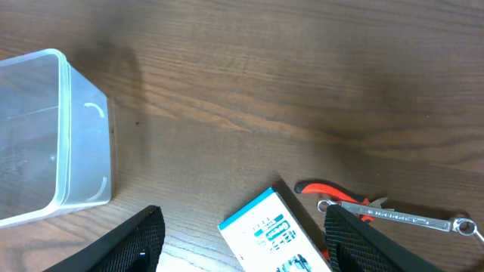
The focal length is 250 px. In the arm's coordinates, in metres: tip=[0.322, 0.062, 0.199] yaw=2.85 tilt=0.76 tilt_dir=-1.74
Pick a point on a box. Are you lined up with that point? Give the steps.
Box: at (271, 245)
Where the gripper would land if lowered straight down: (259, 220)
Gap right in the image ~ 0.012 m
Gap up in the image ~ -0.025 m
Image right, in the arm's axes = (cos(yaw), sin(yaw)) = (cos(2.85), sin(2.85)) = (-0.958, 0.287)
Image up, in the arm's axes = (-sin(yaw), cos(yaw)) = (-0.287, -0.958)
Move = gap right * image right + gap up * image up = 0.012 * (-0.958, 0.287) + (-0.025) * (-0.287, -0.958) = (-0.004, 0.027) m
Target = tip + move = (0.322, 0.062) + (-0.004, 0.027) = (0.318, 0.089) m
Length of the move = sqrt((-0.004)**2 + 0.027**2) = 0.027 m
Lined up (within 0.02 m)? 0.027 >= 0.02, so no
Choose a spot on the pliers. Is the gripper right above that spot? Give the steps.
Pliers: at (310, 186)
Where the gripper would land if lowered straight down: (259, 220)
Gap right in the image ~ 0.060 m
Gap up in the image ~ 0.038 m
Image right, in the arm's axes = (cos(yaw), sin(yaw)) = (cos(2.85), sin(2.85)) = (-0.958, 0.287)
Image up, in the arm's axes = (-sin(yaw), cos(yaw)) = (-0.287, -0.958)
Move = gap right * image right + gap up * image up = 0.060 * (-0.958, 0.287) + 0.038 * (-0.287, -0.958) = (-0.068, -0.019) m
Target = tip + move = (0.322, 0.062) + (-0.068, -0.019) = (0.254, 0.043) m
Length of the move = sqrt((-0.068)**2 + (-0.019)**2) = 0.071 m
Lined up (within 0.02 m)? 0.071 >= 0.02, so no
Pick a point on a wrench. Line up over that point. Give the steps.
Wrench: at (463, 226)
Where the gripper would land if lowered straight down: (259, 220)
Gap right in the image ~ 0.220 m
Gap up in the image ~ -0.006 m
Image right, in the arm's axes = (cos(yaw), sin(yaw)) = (cos(2.85), sin(2.85)) = (-0.958, 0.287)
Image up, in the arm's axes = (-sin(yaw), cos(yaw)) = (-0.287, -0.958)
Move = gap right * image right + gap up * image up = 0.220 * (-0.958, 0.287) + (-0.006) * (-0.287, -0.958) = (-0.209, 0.069) m
Target = tip + move = (0.322, 0.062) + (-0.209, 0.069) = (0.113, 0.131) m
Length of the move = sqrt((-0.209)**2 + 0.069**2) = 0.220 m
Lined up already (within 0.02 m)? 0.220 >= 0.02, so no
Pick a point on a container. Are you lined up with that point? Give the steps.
Container: at (72, 172)
Where the gripper would land if lowered straight down: (259, 220)
Gap right in the image ~ -0.188 m
Gap up in the image ~ 0.045 m
Image right, in the arm's axes = (cos(yaw), sin(yaw)) = (cos(2.85), sin(2.85)) = (-0.958, 0.287)
Image up, in the arm's axes = (-sin(yaw), cos(yaw)) = (-0.287, -0.958)
Move = gap right * image right + gap up * image up = -0.188 * (-0.958, 0.287) + 0.045 * (-0.287, -0.958) = (0.167, -0.097) m
Target = tip + move = (0.322, 0.062) + (0.167, -0.097) = (0.489, -0.035) m
Length of the move = sqrt(0.167**2 + (-0.097)**2) = 0.193 m
Lined up (within 0.02 m)? 0.193 >= 0.02, so no
